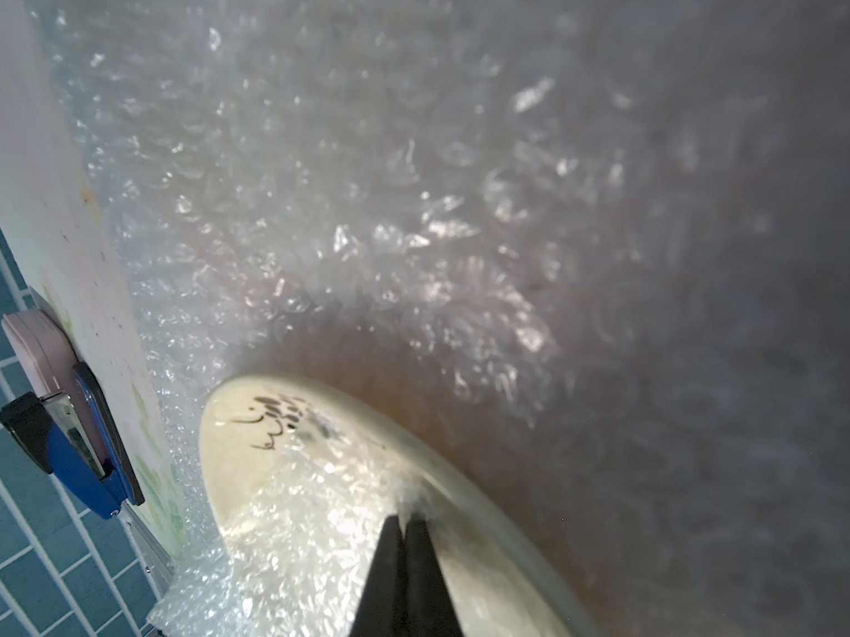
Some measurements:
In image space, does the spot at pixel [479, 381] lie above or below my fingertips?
above

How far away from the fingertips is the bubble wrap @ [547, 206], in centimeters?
approximately 8.0 cm

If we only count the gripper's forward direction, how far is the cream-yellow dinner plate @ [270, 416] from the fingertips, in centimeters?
approximately 2.2 cm

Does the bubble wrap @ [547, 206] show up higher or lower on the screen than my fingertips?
higher

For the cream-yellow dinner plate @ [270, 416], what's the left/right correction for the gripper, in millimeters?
36 mm left

